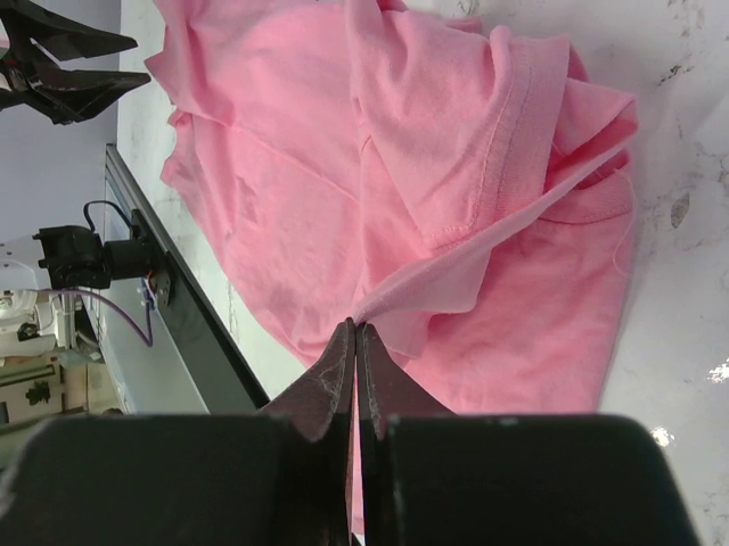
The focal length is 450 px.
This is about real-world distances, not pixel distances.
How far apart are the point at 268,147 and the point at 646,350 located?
0.342 meters

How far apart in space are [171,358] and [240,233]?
1.175 feet

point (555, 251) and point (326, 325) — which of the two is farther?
point (326, 325)

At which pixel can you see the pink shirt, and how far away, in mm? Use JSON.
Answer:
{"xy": [342, 148], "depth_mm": 333}

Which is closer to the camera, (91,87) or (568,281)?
(568,281)

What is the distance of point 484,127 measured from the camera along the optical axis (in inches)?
7.09

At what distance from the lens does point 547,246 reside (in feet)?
0.732

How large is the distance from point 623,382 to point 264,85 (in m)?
0.362

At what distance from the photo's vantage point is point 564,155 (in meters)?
0.202

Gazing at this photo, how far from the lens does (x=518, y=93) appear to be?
0.577 ft

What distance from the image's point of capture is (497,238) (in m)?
0.191

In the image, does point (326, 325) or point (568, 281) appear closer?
point (568, 281)

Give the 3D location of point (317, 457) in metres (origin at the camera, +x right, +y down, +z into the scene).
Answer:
(-0.005, 0.019, 0.045)

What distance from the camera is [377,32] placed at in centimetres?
21.5

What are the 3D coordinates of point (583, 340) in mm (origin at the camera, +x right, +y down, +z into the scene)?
(107, 32, 215)

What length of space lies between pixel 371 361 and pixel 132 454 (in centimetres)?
7.9

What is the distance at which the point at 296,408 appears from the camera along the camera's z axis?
3.17 inches

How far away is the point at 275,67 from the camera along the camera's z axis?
0.382m
